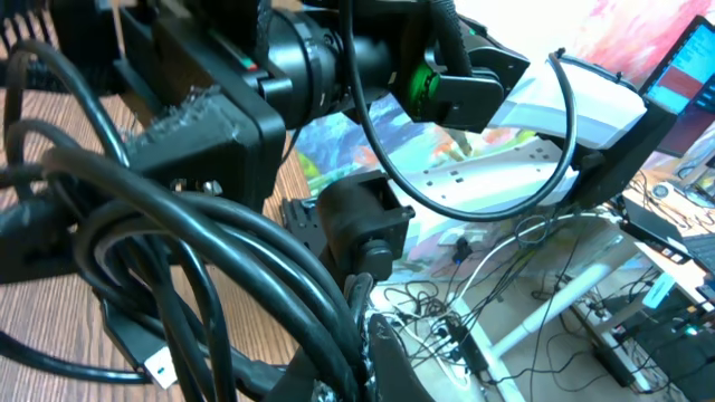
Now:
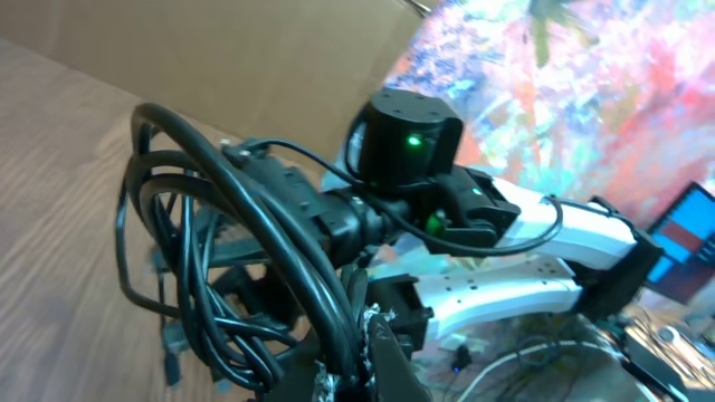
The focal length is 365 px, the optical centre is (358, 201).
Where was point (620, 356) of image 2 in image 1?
[619, 219]
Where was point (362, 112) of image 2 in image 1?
moved
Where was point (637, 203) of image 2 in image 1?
[632, 56]
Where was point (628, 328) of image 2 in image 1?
[625, 192]
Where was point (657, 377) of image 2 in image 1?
[655, 233]
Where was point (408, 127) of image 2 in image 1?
moved
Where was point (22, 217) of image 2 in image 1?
out of view
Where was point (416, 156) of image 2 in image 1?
moved
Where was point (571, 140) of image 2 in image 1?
out of view
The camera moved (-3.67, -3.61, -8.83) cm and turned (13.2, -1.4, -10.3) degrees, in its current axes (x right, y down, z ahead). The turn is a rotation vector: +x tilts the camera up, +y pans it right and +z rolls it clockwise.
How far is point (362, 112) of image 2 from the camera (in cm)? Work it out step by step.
Same point in image 1: it moved, so can't triangulate
Depth by eye: about 27.3 cm
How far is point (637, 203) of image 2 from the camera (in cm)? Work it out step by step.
Same point in image 1: (632, 56)
Lens distortion: small
Without the rotation = (632, 56) rotated by (-13.2, 1.4, 10.3) degrees = (646, 194)
Parallax in x = 646 - 637 = 9 px, too small to triangulate
Depth by eye: about 123.3 cm
